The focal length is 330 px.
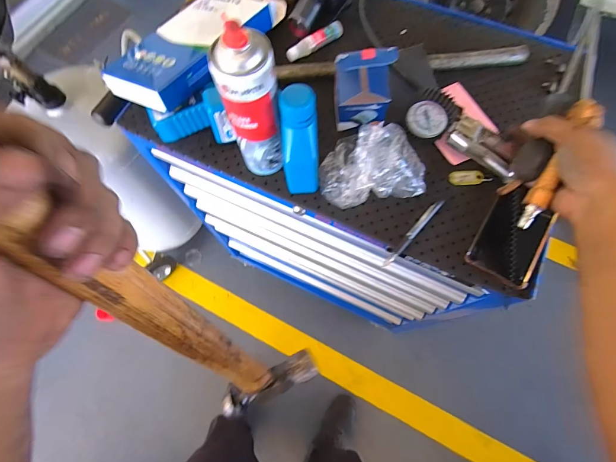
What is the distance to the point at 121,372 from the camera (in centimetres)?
131.1

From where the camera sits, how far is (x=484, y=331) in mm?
1215

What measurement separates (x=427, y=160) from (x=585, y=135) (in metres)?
0.20

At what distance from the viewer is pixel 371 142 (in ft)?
1.39

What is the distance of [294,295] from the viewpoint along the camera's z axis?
4.798 ft

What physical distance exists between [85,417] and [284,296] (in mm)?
846

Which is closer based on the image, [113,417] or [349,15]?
[349,15]

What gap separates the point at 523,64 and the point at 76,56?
2073 mm

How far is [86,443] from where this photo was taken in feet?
3.96

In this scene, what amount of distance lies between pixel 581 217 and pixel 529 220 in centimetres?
5.0

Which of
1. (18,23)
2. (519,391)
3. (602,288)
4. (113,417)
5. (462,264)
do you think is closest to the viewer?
(602,288)

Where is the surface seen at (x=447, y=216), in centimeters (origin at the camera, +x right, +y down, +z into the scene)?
(19.9, -2.1, 47.6)

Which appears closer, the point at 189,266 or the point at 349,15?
the point at 349,15

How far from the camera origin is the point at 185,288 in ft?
4.49

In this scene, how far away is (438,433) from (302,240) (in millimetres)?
1002

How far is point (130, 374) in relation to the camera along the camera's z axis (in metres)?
1.33

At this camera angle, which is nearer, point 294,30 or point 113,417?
point 294,30

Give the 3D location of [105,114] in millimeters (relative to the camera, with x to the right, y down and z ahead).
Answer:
(-358, -205, 588)

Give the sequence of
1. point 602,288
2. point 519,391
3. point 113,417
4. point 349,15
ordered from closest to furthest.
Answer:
point 602,288 → point 349,15 → point 519,391 → point 113,417

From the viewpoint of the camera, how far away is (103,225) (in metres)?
0.17

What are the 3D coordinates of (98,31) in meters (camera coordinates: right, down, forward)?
(-1.102, -1.049, 1.757)

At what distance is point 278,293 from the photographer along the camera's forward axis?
1.43 m

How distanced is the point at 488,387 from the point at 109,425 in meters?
1.41
